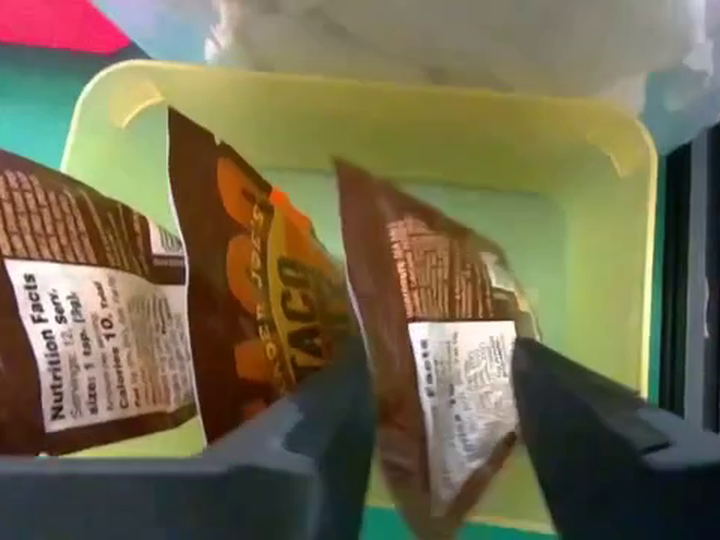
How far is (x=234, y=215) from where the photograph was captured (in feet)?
0.435

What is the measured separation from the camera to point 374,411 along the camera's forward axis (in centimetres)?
9.5

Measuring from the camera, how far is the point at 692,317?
0.612ft

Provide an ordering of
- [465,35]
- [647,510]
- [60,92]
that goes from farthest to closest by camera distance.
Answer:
[60,92], [465,35], [647,510]

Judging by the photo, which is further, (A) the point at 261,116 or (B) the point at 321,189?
(B) the point at 321,189

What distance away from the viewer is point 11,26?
9.80 inches

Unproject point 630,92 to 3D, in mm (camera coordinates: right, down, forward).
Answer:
(95, -63, 164)

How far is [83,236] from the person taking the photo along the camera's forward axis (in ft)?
0.413

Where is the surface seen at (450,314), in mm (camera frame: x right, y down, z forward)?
(21, 10, 113)

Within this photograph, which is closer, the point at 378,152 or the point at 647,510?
the point at 647,510

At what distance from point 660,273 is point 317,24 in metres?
0.168

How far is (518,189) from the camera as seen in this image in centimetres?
21.1

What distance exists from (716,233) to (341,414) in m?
0.198

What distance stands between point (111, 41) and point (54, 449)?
0.214m

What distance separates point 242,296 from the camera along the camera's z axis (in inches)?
5.06

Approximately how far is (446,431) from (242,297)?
0.061m

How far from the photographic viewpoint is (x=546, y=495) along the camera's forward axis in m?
0.083
